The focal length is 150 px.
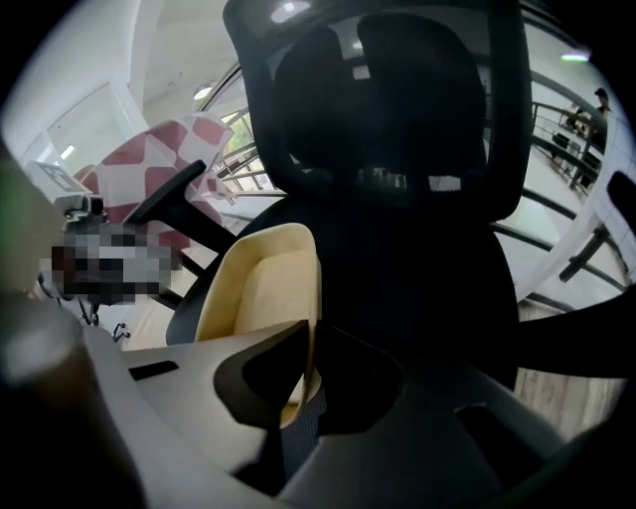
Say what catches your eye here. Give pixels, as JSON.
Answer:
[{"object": "dish", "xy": [261, 282]}]

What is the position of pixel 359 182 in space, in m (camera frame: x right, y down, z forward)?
(0.085, -0.125, 0.260)

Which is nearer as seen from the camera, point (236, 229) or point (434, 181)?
point (434, 181)

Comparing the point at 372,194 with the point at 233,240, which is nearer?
the point at 372,194

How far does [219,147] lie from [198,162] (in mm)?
172

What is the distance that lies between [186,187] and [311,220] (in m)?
0.248

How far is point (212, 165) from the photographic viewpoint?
318 mm

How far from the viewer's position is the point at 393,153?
19.2 centimetres

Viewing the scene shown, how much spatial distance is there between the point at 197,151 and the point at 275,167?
0.664ft

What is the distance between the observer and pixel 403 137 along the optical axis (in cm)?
16.7

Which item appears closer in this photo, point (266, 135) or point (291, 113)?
point (291, 113)

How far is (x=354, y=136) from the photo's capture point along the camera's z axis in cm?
19.9

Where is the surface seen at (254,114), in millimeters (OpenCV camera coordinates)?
(-113, -261, 222)

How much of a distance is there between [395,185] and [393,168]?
0.105ft

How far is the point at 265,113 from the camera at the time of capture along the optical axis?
0.219m

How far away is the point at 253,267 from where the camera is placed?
0.560 ft

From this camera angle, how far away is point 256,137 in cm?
25.8

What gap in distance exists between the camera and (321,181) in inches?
11.63
